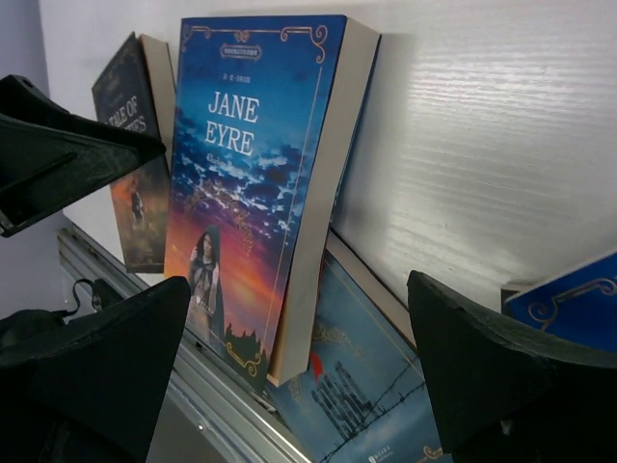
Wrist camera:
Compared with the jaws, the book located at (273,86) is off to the left.
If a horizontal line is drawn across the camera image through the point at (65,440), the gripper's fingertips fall above it.
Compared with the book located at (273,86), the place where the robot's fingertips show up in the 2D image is lower.
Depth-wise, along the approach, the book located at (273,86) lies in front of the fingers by 108 mm.
